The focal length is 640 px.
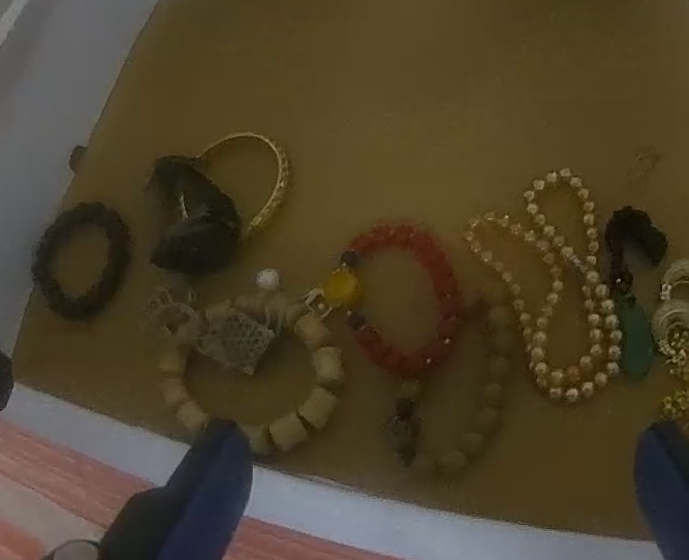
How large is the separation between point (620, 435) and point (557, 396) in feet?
0.104

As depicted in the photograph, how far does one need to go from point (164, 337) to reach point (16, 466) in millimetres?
130

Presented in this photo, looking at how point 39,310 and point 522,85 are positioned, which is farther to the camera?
point 39,310

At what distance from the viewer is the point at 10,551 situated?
1.020 ft

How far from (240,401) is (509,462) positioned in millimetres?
127

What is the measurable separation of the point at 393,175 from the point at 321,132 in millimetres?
51

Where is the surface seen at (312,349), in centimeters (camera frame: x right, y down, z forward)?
(-1.5, 3.1, 28.3)

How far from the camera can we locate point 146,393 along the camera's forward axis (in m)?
0.314

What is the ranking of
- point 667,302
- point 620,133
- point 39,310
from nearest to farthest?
point 667,302
point 620,133
point 39,310

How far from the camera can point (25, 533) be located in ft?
1.022

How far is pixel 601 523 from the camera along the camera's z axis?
0.230 m

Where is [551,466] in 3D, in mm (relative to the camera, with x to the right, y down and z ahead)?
(83, 78, 244)

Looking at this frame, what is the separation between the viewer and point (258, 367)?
0.976 feet

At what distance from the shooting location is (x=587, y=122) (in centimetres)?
29.2

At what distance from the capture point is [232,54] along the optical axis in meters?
0.380

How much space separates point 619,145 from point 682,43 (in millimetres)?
79

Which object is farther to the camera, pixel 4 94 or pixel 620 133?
pixel 4 94

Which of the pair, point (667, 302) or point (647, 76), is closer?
point (667, 302)

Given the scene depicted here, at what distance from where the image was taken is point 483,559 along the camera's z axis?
0.507 feet

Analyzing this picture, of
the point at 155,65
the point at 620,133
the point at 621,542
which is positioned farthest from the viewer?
the point at 155,65

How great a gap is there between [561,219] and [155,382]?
21.6 cm

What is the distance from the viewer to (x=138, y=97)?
15.50 inches

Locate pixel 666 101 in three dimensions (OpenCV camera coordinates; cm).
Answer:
(16.1, -9.1, 28.3)
